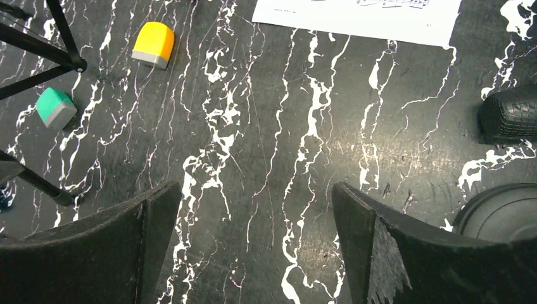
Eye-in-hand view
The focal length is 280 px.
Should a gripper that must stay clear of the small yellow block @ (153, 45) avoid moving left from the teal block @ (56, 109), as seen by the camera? No.
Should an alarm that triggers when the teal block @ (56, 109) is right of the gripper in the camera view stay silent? Yes.
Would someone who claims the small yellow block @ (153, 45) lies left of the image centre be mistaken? No.
